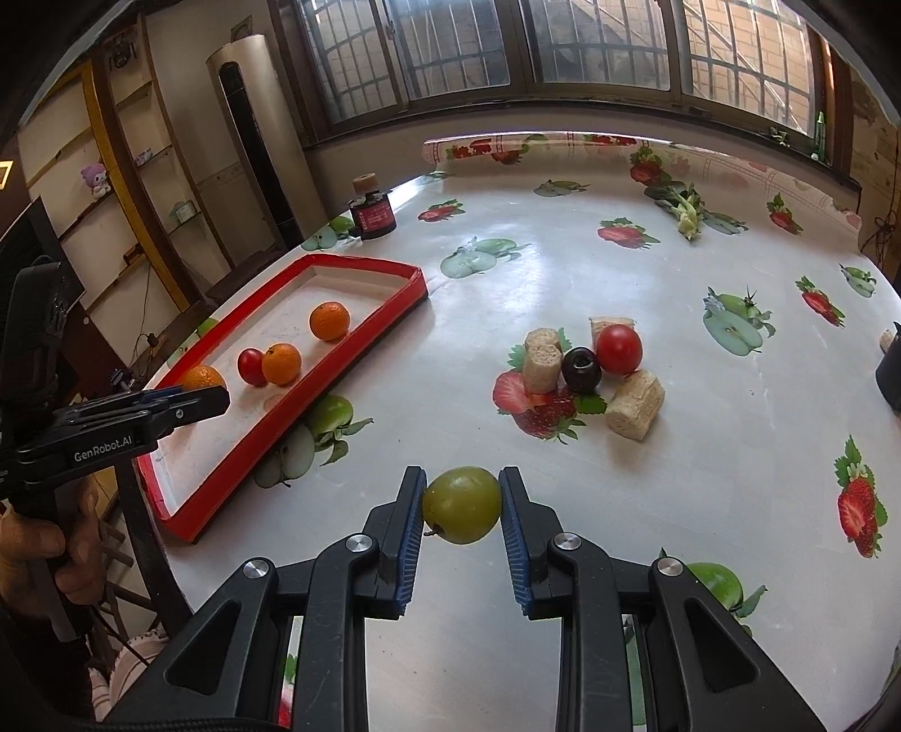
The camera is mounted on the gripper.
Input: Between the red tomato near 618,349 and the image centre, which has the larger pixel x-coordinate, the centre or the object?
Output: the object
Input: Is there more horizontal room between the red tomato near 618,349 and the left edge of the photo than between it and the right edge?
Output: yes
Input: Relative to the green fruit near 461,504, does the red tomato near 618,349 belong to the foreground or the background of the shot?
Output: the background
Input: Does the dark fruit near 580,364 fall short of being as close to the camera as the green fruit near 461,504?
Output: yes
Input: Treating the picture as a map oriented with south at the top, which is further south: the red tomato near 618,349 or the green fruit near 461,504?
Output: the red tomato
